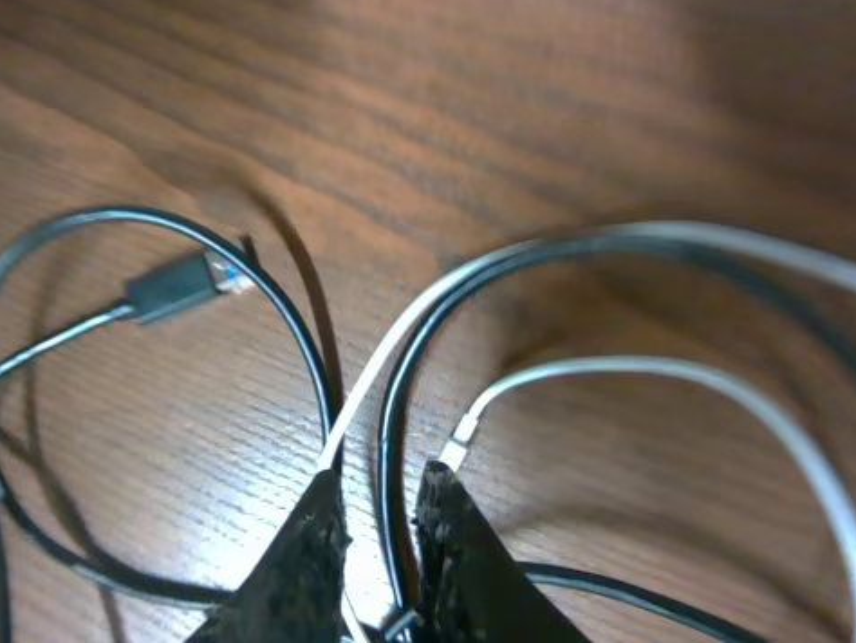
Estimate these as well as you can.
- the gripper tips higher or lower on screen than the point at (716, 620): higher
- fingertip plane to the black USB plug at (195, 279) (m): 0.099
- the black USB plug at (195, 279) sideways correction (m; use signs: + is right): -0.054
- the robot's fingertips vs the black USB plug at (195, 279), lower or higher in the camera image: lower
